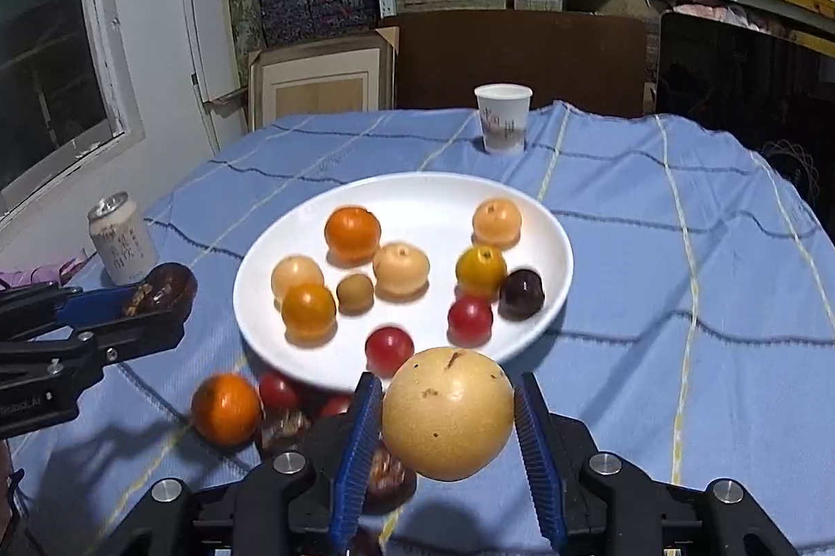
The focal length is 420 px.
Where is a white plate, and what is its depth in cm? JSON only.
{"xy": [425, 210], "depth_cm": 40.0}
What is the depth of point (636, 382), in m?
0.23
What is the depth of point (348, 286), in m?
0.29
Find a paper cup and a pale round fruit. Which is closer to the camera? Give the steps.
Paper cup: pixel (501, 102), depth ≈ 48.2 cm
Pale round fruit: pixel (448, 411), depth ≈ 11.2 cm
Comparison: 11.2 < 48.2
Answer: pale round fruit
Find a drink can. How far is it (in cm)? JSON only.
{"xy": [116, 229], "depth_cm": 32.6}
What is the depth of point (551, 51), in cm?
117.1
